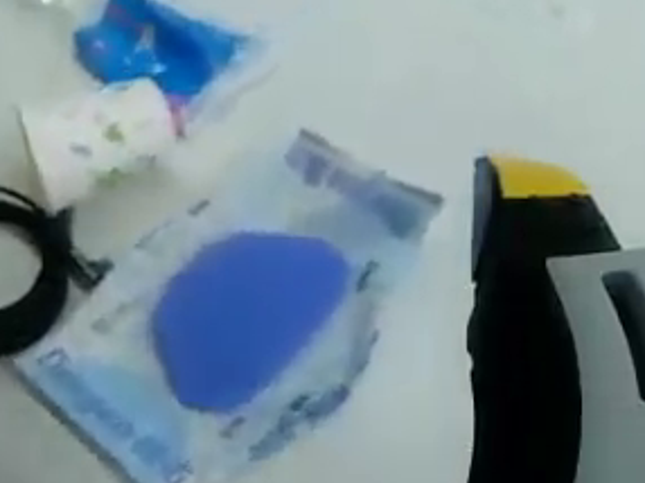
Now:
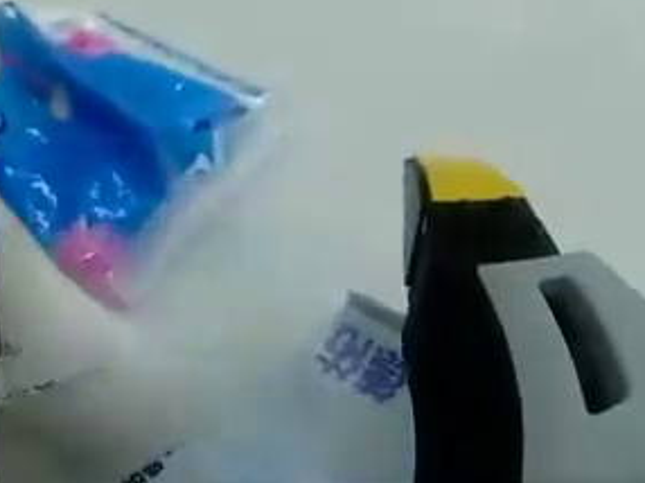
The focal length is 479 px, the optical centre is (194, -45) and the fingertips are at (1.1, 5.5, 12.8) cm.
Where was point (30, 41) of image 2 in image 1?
out of view
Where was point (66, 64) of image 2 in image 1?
[162, 14]
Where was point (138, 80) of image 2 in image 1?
[200, 27]
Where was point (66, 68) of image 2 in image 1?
[161, 17]
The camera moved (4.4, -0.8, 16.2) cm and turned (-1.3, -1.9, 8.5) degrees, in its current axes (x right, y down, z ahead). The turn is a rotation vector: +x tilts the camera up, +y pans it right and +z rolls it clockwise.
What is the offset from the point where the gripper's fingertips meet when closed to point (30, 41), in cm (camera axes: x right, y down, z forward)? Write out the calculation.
In image 1: out of view, so can't triangulate
Depth by eye ≈ 19.7 cm
Right of the camera ≈ -7.1 cm
Down from the camera ≈ 3.8 cm
Offset = (right, down, depth) - fingertips = (-7.1, 3.8, 19.7) - (1.1, 5.5, 12.8) = (-8.2, -1.7, 6.9) cm
Between the fingers? no
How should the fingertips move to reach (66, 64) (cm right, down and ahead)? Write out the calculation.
In image 1: (162, 14)
Lens distortion: small
Corrected for the turn = (162, 14) rotated by (1.3, 1.9, -8.5) degrees = (186, 6)
Disparity in x = 186 - 66 = 120 px
Pixels from centre = 186 - 194 = -8 px
Depth = (focal length × move right - pixels from centre × move ahead) / disparity = (479 × 4.4 - (-8) × 16.2) / 120 = (2107.6 - (-129.6)) / 120 = 2237.2 / 120 = 18.6 cm
Right of the camera ≈ -5.2 cm
Down from the camera ≈ 4.5 cm
Offset = (right, down, depth) - fingertips = (-5.2, 4.5, 18.6) - (1.1, 5.5, 12.8) = (-6.3, -1.0, 5.8) cm
Between the fingers? no
